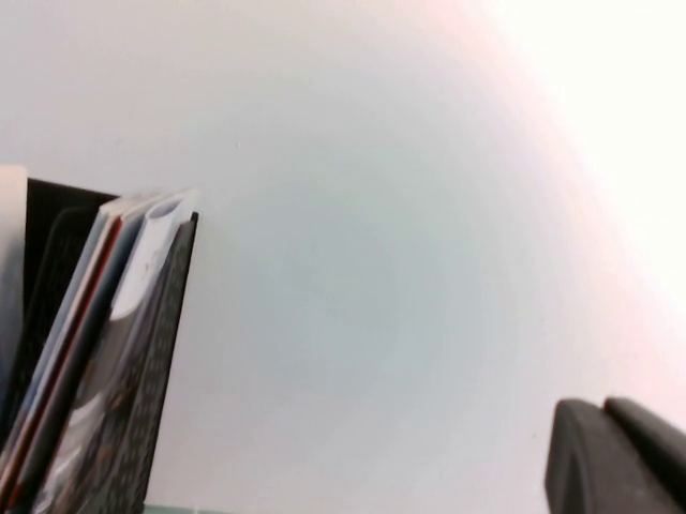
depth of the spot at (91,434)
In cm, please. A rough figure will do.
Close to 39 centimeters.
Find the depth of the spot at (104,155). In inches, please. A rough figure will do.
The camera is 20 inches from the spot at (104,155).
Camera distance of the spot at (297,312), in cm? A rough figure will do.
About 53 centimeters from the camera.
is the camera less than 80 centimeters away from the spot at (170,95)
Yes
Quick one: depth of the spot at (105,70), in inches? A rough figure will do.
Approximately 20 inches.
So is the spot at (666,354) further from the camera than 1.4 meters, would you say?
No
